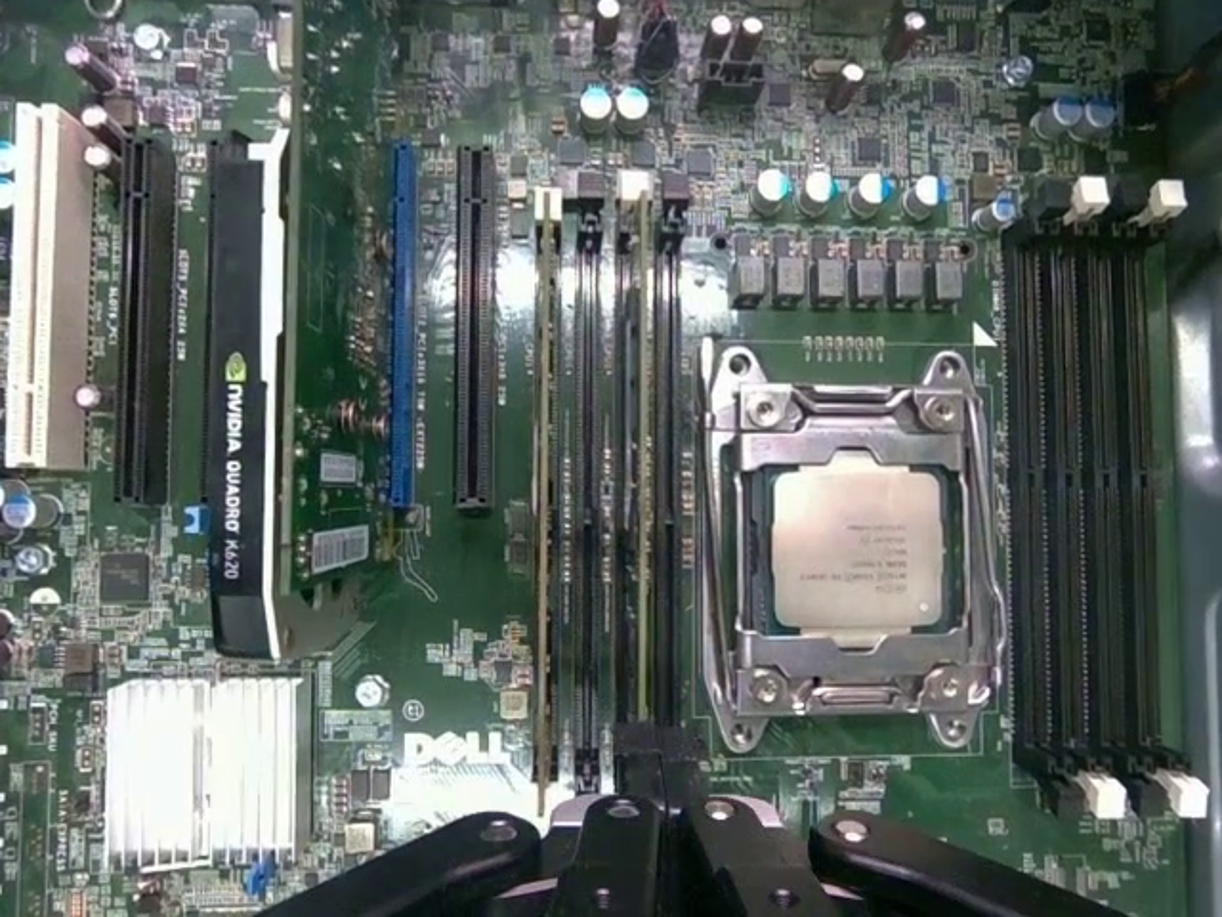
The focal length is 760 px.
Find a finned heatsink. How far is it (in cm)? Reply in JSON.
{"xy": [201, 765], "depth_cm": 17.5}
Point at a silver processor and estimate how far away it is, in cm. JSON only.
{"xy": [860, 543], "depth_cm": 18.8}
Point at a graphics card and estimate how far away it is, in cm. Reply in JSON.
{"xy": [249, 383], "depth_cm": 12.2}
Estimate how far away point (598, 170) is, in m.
0.20
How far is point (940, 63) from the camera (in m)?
0.20
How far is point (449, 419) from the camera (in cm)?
19.2
